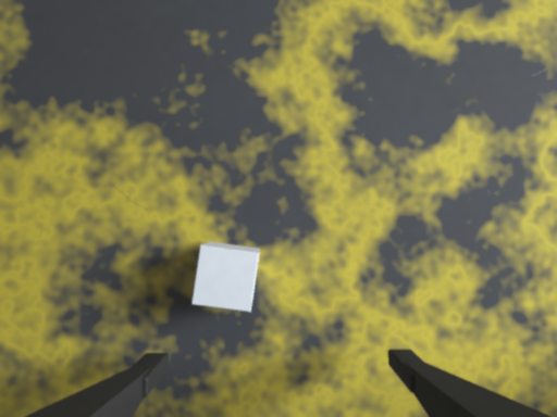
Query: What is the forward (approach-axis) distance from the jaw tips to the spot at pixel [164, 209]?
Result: 1.5 centimetres
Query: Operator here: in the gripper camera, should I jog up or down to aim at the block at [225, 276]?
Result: up
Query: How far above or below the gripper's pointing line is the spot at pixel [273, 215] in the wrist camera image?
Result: up 6.5 centimetres
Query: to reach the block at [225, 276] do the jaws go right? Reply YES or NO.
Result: NO
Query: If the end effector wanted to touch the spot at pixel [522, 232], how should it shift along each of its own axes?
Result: right 12.7 centimetres, up 5.6 centimetres and forward 2.1 centimetres
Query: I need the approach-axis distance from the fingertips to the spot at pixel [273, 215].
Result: 1.7 centimetres
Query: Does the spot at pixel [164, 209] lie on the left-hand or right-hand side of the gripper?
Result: left
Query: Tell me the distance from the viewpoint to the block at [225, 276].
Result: 13.9 centimetres
